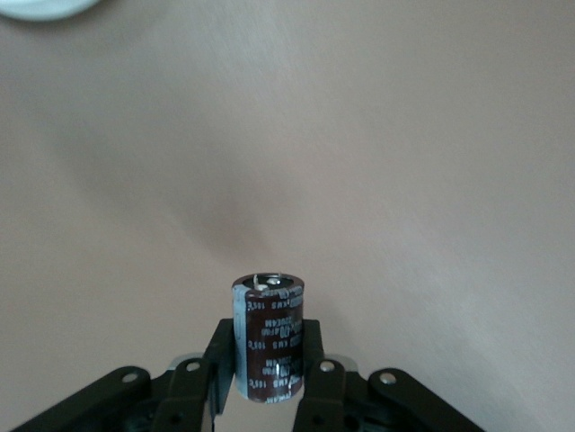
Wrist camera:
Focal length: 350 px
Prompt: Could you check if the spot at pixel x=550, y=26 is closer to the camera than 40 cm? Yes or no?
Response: yes

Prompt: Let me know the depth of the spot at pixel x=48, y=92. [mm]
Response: 238

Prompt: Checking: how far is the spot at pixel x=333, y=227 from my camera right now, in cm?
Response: 23.9

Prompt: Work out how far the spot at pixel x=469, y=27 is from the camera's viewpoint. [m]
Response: 0.215

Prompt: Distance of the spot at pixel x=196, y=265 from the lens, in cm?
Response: 24.9

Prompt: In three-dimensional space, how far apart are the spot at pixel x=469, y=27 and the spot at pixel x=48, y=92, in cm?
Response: 28.1

